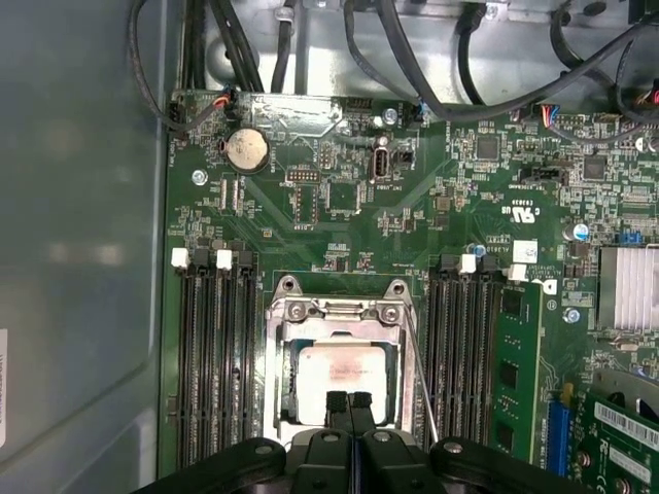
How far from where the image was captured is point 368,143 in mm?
208

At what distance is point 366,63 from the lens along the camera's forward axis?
22.1 cm

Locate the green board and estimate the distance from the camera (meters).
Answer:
[340,216], 0.207 meters

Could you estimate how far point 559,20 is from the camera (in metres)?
0.198

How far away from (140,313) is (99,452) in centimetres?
5.8

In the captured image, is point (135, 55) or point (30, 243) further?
point (135, 55)

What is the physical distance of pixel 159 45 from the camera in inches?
7.56

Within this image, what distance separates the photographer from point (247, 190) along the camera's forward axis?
205 millimetres

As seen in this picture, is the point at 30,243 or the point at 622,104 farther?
the point at 622,104

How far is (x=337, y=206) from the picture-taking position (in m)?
0.207

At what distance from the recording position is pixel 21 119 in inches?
3.98

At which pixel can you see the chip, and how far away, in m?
(339, 372), 0.200 m

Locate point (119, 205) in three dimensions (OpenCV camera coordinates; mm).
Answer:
(-82, -18, 161)

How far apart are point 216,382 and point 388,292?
0.318 feet

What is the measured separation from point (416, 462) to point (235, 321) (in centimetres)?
12.5

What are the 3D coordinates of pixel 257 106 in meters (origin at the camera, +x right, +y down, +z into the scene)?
(-0.035, -0.073, 0.205)

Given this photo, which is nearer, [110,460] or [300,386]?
[110,460]

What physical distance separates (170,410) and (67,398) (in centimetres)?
8.0

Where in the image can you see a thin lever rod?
(424,386)

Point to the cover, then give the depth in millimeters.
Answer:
(340,324), 200 millimeters

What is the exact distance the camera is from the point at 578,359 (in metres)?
0.213
